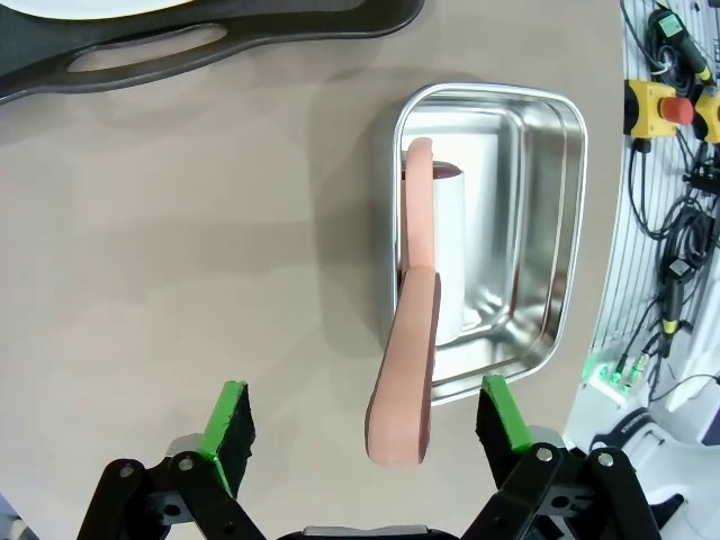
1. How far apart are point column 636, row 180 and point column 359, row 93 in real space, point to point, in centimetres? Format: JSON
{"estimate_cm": 51.5}
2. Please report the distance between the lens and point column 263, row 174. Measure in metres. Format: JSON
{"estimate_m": 0.215}
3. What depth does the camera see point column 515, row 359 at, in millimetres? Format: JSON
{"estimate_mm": 271}
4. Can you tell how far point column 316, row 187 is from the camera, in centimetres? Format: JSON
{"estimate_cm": 22.7}
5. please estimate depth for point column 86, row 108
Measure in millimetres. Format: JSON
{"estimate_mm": 168}
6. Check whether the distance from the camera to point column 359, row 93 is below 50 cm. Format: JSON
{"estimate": true}
